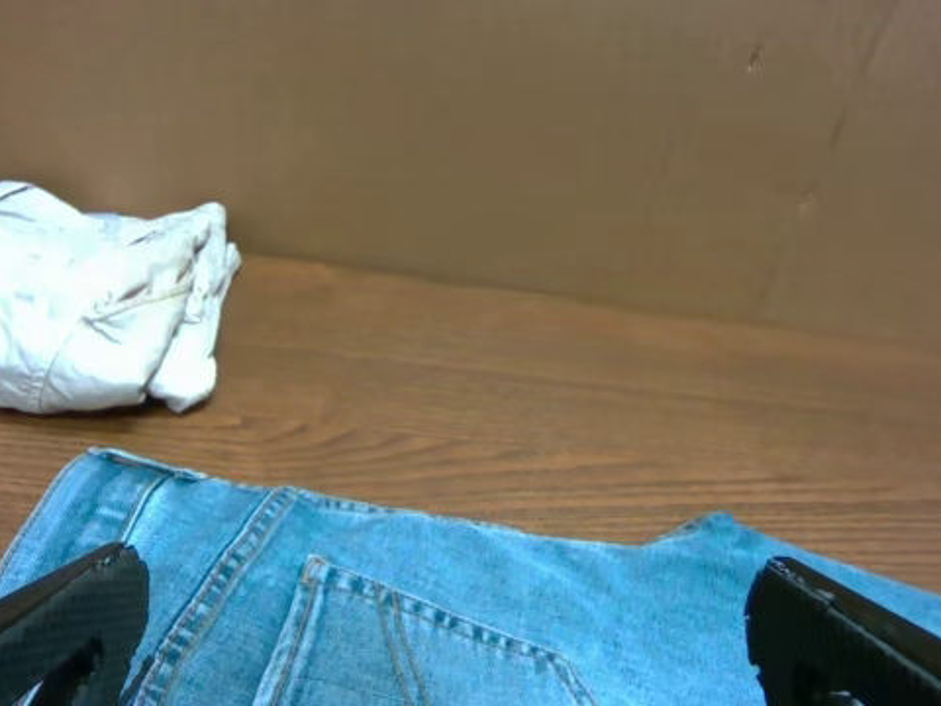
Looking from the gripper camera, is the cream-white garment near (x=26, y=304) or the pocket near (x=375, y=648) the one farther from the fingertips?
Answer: cream-white garment
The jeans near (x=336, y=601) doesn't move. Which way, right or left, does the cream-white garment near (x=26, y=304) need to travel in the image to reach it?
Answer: right
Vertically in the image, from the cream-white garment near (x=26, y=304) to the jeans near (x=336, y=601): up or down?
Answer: down
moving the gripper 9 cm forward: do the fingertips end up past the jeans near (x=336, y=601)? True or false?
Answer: false
